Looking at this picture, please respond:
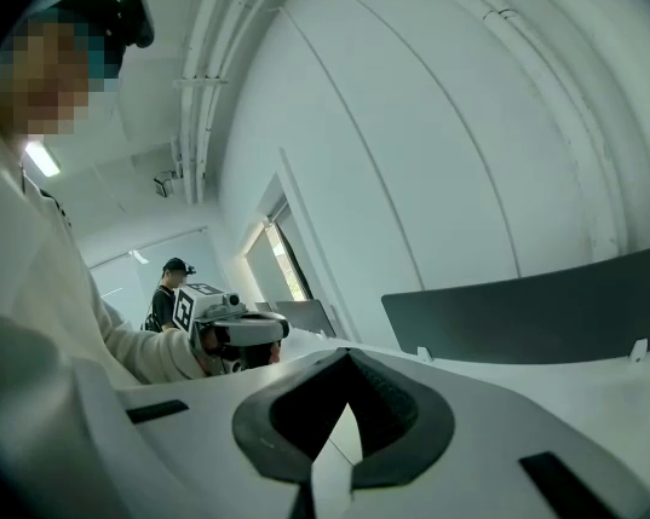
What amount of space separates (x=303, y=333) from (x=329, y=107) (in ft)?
4.42

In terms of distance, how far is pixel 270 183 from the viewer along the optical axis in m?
1.16

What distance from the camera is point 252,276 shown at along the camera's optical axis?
277.0 cm

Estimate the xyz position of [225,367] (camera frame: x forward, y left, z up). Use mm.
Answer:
(242, 154, -162)

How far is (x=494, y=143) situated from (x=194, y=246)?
321.8 centimetres

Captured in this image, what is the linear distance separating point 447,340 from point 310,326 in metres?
0.86

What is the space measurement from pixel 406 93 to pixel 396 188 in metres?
0.30

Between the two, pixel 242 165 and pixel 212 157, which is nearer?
pixel 242 165

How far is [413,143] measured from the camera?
0.45 metres

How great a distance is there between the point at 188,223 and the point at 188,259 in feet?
1.81

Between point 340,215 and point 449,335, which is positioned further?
point 340,215

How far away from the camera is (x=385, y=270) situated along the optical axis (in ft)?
2.24

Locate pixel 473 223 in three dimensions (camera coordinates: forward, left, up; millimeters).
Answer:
(398, -404, 101)

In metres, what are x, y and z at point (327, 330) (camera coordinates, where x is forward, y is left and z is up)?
(0.990, -0.009, -0.402)

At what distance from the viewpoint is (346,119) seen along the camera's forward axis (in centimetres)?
58.9

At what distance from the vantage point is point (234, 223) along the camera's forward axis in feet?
7.04

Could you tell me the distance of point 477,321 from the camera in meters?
0.35

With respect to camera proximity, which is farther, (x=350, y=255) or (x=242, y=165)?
(x=242, y=165)

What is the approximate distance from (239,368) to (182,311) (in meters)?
0.13

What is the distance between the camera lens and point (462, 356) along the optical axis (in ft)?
1.33

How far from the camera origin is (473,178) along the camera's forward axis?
36.2 centimetres

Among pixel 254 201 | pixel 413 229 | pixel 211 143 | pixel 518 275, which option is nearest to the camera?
pixel 518 275

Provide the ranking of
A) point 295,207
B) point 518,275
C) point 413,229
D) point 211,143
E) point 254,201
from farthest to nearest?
point 211,143 > point 254,201 > point 295,207 > point 413,229 > point 518,275
